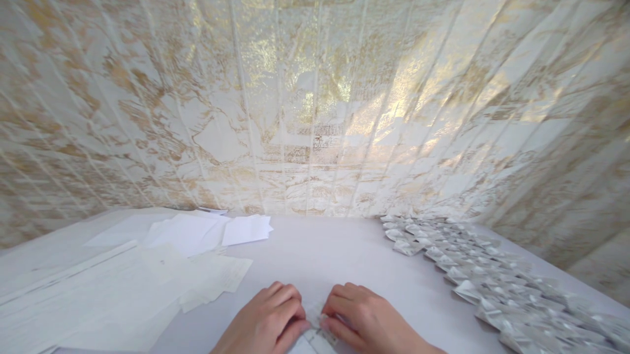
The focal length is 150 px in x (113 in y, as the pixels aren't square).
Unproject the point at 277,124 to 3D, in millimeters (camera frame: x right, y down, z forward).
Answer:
(-76, -149, 316)

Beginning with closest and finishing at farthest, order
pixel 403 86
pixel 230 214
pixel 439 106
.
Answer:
pixel 403 86, pixel 439 106, pixel 230 214

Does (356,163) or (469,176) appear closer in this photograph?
(356,163)

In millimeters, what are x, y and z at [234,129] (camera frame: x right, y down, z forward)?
(-167, -138, 324)

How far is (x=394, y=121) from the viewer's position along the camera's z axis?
0.320 metres

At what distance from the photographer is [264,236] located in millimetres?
394

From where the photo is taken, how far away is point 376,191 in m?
0.449

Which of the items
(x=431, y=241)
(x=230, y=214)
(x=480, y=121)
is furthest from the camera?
(x=230, y=214)

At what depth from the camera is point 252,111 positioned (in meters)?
0.304

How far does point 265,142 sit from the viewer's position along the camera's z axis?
337mm

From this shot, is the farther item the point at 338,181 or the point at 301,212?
the point at 301,212

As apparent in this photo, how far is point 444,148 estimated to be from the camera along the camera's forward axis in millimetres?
380

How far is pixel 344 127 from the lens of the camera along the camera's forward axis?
31.8 cm

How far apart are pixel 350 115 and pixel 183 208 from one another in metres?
0.587

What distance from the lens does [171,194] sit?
442mm

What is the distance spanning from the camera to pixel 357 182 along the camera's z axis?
42.1 centimetres

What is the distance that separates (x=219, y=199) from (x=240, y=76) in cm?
39.6

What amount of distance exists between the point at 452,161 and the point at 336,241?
0.421 metres

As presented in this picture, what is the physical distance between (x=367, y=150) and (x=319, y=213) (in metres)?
0.296

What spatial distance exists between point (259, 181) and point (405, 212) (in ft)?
1.609

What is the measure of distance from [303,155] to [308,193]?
0.500 ft

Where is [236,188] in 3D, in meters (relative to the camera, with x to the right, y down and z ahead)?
(-0.215, 0.033, 0.423)

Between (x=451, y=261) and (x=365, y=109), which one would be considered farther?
(x=451, y=261)
